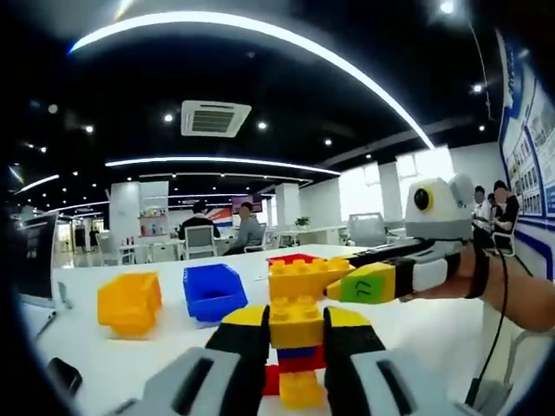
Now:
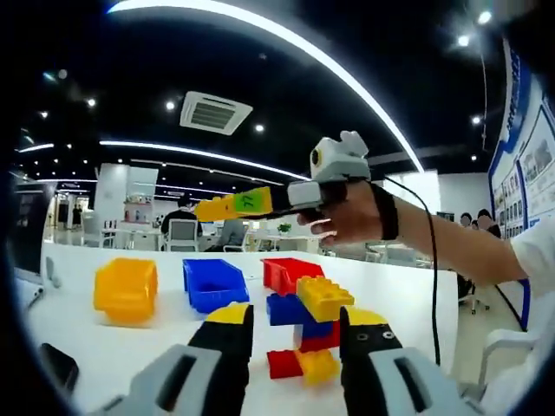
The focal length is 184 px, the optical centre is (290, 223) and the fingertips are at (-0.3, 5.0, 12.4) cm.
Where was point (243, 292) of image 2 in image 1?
[242, 296]
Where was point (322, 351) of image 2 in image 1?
[303, 372]
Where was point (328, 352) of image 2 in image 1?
[312, 374]
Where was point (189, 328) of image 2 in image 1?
[190, 337]
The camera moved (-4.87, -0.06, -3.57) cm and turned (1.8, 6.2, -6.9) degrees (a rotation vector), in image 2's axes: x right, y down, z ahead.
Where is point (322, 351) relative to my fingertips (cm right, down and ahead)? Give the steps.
In image 1: (303, 372)
Lens distortion: too large to triangulate
Depth ≈ 15.6 cm
Right of the camera ≈ 3.3 cm
Down from the camera ≈ 13.4 cm
From the fingertips = (right, down, depth) - fingertips = (3.3, 13.4, 15.6) - (-0.3, 5.0, 12.4) = (3.6, 8.4, 3.2) cm
If I closed now, would that point be between the fingertips? no
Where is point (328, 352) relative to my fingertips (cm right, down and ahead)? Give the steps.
In image 1: (312, 374)
Lens distortion: too large to triangulate
Depth ≈ 15.5 cm
Right of the camera ≈ 4.0 cm
Down from the camera ≈ 13.5 cm
From the fingertips = (right, down, depth) - fingertips = (4.0, 13.5, 15.5) - (-0.3, 5.0, 12.4) = (4.3, 8.5, 3.1) cm
If I closed now, would that point be between the fingertips? no
